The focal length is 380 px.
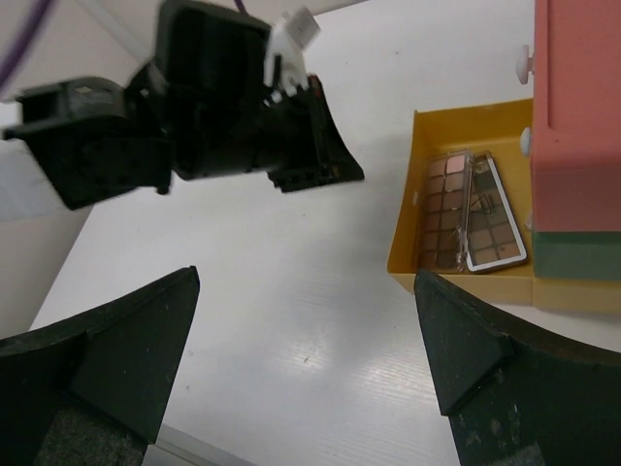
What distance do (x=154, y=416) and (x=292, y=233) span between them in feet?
1.239

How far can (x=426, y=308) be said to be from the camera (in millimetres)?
134

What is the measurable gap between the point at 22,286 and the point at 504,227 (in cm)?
80.4

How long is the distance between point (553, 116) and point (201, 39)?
7.73 inches

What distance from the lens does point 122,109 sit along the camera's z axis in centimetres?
22.8

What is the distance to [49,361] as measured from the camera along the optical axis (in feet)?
0.228

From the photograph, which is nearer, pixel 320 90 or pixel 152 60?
pixel 152 60

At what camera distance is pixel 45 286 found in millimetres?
726

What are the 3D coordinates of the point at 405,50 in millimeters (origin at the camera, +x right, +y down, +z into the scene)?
(125, -261, 551)

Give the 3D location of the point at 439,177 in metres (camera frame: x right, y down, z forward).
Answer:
(0.127, -0.056, 0.403)

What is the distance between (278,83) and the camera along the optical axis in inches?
12.66

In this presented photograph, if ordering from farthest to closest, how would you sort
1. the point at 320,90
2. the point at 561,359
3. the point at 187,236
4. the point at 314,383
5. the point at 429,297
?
the point at 187,236 → the point at 314,383 → the point at 320,90 → the point at 429,297 → the point at 561,359

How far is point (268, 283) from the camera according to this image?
0.468m

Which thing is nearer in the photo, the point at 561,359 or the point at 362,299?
the point at 561,359

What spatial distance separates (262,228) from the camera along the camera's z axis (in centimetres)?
51.4

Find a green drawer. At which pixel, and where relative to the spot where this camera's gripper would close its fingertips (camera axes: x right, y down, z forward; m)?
(577, 257), offset (0.162, -0.003, 0.078)

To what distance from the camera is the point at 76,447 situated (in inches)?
3.11

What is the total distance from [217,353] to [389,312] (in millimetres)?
216
